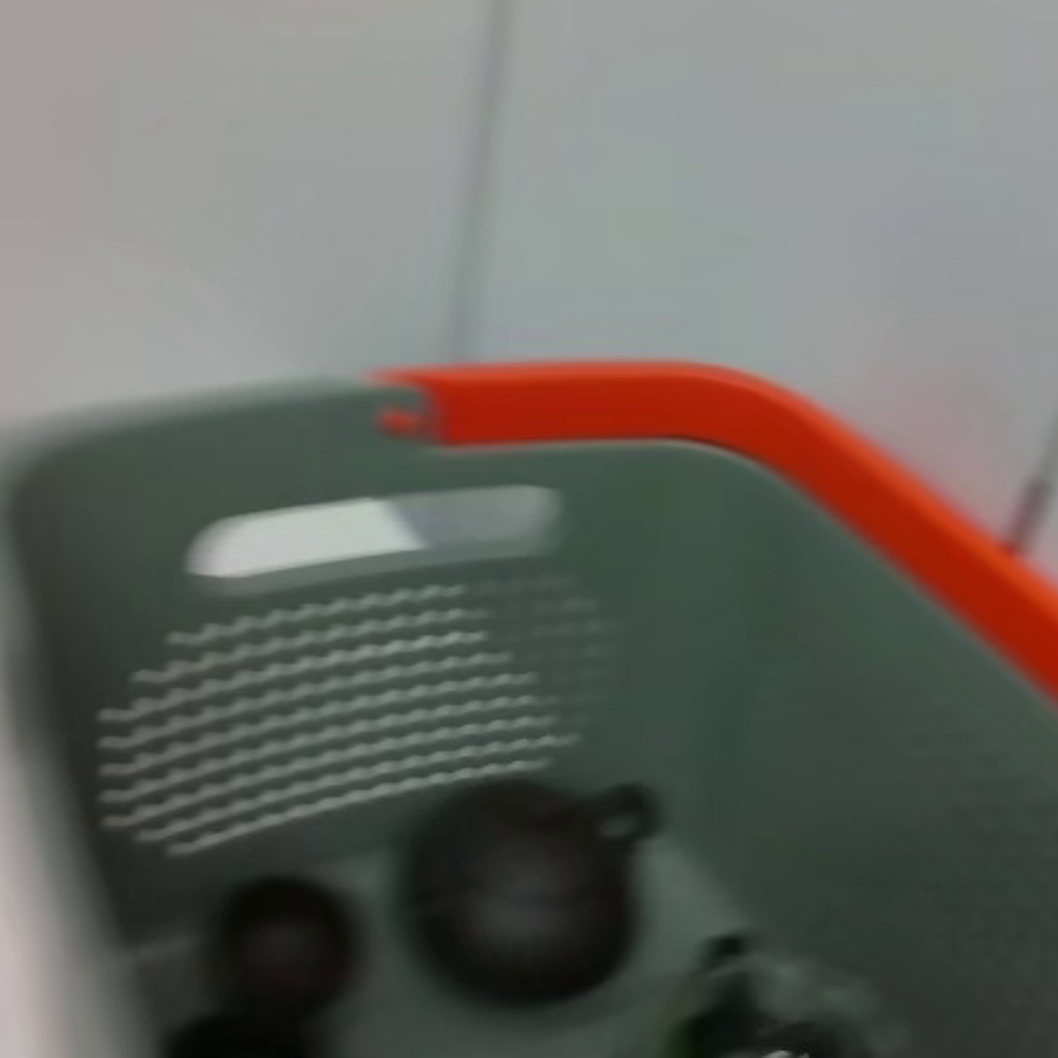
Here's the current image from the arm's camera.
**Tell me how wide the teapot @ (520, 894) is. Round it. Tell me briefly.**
Something like 8 cm.

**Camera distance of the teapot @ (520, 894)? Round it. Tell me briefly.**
I'd say 46 cm.

